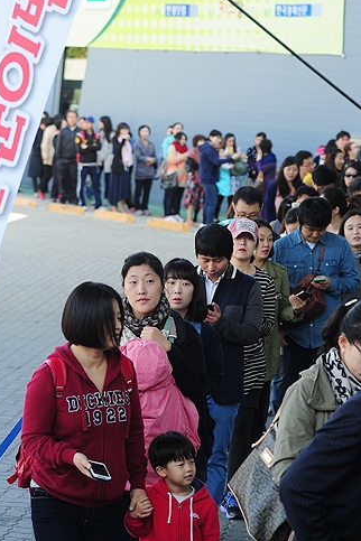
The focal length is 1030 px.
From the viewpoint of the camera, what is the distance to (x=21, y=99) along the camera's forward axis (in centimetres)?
354

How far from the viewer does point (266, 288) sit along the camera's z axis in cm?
665

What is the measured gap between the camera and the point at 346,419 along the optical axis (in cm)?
311

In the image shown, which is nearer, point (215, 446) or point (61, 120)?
point (215, 446)

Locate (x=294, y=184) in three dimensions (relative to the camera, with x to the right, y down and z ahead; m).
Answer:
(1.34, -1.02, 12.13)

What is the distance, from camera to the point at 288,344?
7371 mm

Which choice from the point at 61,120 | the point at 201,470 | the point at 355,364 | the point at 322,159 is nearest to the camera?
the point at 355,364

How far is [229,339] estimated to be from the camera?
6.06 m

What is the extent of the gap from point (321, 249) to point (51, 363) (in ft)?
11.7

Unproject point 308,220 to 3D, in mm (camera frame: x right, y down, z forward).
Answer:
(894, -351, 7155)

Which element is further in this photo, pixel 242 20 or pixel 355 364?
pixel 242 20

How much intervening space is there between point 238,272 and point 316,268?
3.76 feet

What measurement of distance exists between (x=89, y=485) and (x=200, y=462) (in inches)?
52.5

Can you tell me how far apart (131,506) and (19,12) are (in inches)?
81.6

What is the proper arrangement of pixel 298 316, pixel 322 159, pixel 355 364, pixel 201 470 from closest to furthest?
pixel 355 364
pixel 201 470
pixel 298 316
pixel 322 159

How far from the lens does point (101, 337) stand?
4112mm

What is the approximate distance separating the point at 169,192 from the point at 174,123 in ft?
7.85

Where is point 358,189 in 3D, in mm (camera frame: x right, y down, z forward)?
(1484, -674, 8587)

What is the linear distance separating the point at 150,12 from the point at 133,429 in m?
13.8

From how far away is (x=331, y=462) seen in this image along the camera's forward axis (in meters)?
3.10

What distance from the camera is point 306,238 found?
7283 mm

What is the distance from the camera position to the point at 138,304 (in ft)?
16.0

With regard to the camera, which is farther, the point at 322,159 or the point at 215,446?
the point at 322,159
